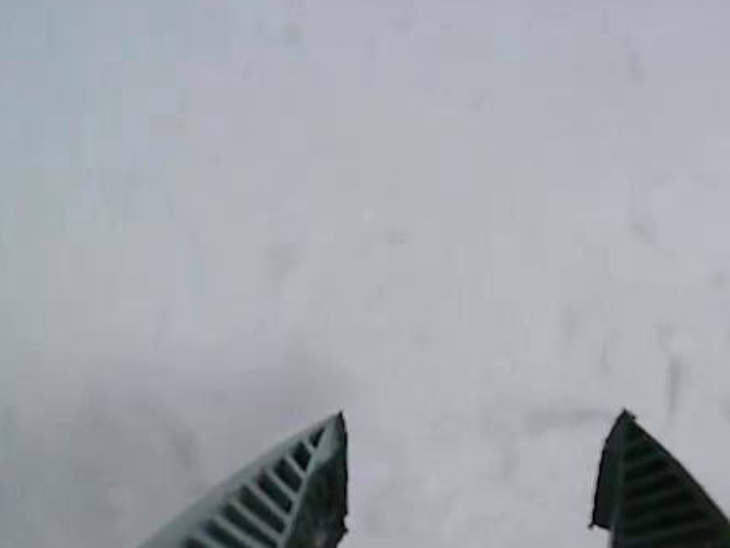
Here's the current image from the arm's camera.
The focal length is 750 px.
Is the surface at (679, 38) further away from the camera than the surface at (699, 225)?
yep
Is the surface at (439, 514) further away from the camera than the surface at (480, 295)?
nope
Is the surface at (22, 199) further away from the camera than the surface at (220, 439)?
yep
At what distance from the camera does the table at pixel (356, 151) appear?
about 22.3 centimetres
